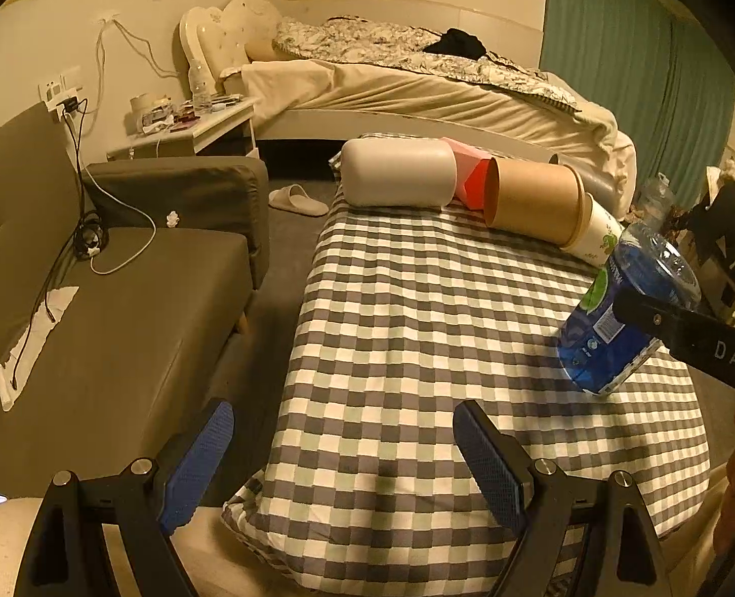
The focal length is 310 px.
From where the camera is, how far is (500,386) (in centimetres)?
17.6

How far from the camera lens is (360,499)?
0.13 meters

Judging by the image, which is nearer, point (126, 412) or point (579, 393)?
point (579, 393)

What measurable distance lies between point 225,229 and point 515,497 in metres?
0.70

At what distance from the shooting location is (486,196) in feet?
0.96

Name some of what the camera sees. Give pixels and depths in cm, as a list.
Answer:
- cup (534,198): 24.1 cm
- checkered cloth (404,326): 20.1 cm
- dark sofa (100,301): 44.1 cm

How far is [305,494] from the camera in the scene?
126 millimetres

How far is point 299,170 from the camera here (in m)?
1.41

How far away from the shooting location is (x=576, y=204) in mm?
231

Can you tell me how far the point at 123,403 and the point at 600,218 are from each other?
0.63 meters

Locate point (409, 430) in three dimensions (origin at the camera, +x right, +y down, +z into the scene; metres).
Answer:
(0.023, 0.069, 0.154)

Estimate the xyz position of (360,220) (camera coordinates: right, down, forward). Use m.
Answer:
(-0.006, -0.072, 0.282)

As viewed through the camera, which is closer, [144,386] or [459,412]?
[459,412]

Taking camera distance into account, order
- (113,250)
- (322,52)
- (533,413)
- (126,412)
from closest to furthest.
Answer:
(533,413) → (126,412) → (113,250) → (322,52)

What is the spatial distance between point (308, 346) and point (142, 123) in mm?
1005

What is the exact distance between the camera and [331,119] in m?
1.10

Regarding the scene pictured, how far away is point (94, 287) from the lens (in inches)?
18.32

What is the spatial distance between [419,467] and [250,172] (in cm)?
59.5
